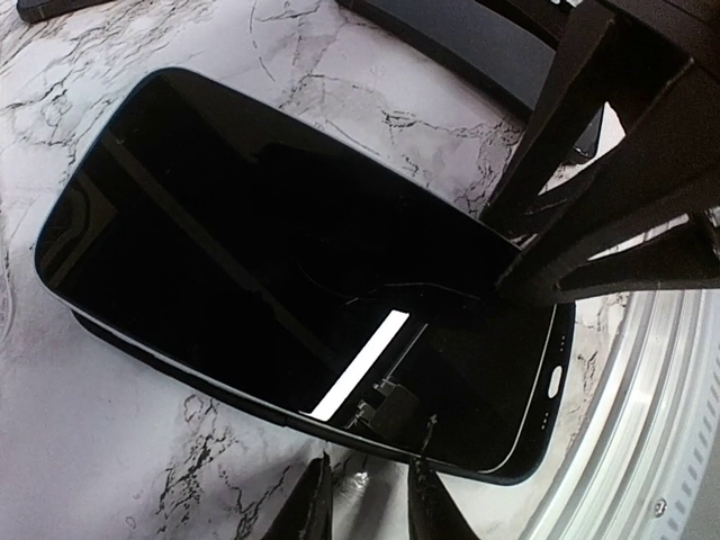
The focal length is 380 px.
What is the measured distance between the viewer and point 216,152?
0.090m

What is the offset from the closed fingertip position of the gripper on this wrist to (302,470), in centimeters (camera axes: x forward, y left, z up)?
(0.2, 1.9, 0.0)

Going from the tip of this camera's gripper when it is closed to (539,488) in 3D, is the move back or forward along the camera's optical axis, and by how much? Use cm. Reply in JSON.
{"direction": "forward", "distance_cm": 2.0}

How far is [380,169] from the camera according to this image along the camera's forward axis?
104 mm

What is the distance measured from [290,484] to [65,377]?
71 millimetres

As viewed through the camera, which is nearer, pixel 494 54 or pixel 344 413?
pixel 344 413

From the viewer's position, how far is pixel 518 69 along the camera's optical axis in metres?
0.154

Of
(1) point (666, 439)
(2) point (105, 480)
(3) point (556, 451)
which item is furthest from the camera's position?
(1) point (666, 439)

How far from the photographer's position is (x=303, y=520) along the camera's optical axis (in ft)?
0.210

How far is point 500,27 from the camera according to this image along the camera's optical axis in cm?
16.4

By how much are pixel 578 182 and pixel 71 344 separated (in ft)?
0.535

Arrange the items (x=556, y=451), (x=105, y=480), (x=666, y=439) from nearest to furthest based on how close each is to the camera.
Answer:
(x=105, y=480) → (x=556, y=451) → (x=666, y=439)

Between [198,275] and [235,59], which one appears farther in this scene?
[235,59]

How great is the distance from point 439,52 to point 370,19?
0.035 meters

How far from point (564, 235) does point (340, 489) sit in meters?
0.089

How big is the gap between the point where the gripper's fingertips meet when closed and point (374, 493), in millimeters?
11

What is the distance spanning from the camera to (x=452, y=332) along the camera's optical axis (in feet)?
0.338

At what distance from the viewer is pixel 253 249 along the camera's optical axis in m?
0.089

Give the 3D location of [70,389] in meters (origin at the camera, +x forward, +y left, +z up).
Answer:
(0.081, 0.084, -0.032)

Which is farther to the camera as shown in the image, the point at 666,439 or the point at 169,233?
the point at 666,439

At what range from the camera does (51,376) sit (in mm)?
80

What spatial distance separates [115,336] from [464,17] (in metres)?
0.202

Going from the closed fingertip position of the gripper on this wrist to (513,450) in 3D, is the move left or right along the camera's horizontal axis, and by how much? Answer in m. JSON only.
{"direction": "right", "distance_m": 0.044}

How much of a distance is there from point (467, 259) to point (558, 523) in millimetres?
111

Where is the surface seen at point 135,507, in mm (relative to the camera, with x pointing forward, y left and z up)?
(79, 64, -64)

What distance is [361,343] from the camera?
3.70 inches

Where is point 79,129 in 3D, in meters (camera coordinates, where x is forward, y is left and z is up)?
(0.099, 0.100, 0.051)
